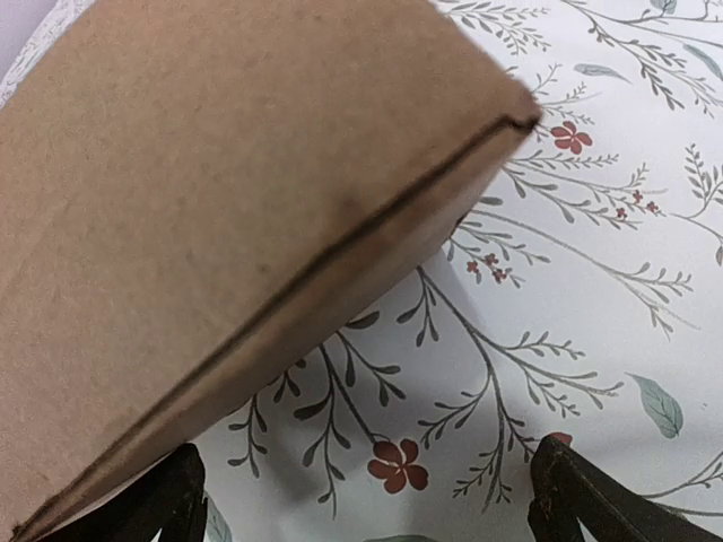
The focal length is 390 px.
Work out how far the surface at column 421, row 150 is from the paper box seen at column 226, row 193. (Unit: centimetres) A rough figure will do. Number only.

3

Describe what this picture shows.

A brown cardboard box sits over a white surface patterned with leafy sprigs and small red flowers, with two dark gripper fingertips visible at the bottom edge.

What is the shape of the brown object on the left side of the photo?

It is boxy, with a flat face and straight edges.

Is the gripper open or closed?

The gripper is open, with its two dark fingers spread apart.

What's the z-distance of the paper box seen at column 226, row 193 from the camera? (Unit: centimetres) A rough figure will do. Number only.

5

